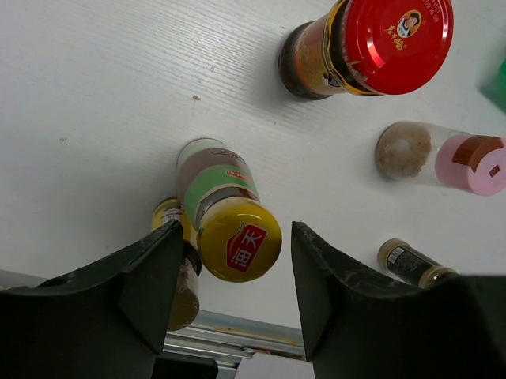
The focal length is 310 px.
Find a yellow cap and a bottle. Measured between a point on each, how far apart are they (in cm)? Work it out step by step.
Yellow cap: at (239, 233), depth ≈ 12.3 cm
Bottle: at (424, 153), depth ≈ 27.2 cm
Difference in the image plane ≈ 16.7 cm
Depth difference = 27.2 − 12.3 = 14.9 cm
Straight-line distance = √(difference in the image plane² + depth difference²) = √(16.7² + 14.9²) = 22.4 cm
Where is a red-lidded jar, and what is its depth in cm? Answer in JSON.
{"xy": [373, 47], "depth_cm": 16.2}
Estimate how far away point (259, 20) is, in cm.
27.4
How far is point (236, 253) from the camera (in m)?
0.125
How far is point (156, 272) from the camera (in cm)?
10.7
